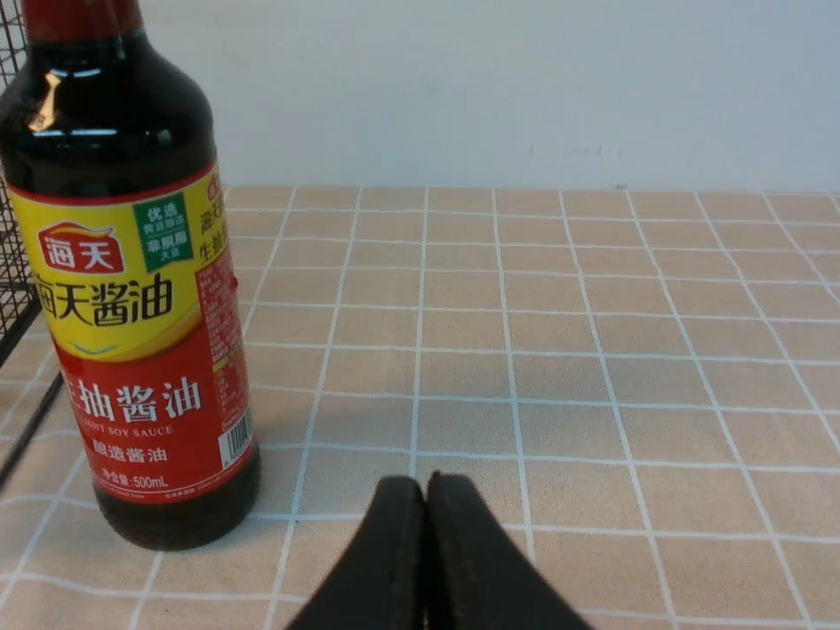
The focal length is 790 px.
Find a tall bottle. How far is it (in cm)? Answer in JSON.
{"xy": [104, 138], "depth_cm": 20.4}
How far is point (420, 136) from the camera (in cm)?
55.5
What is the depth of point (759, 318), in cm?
44.0
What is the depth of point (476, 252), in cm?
49.6
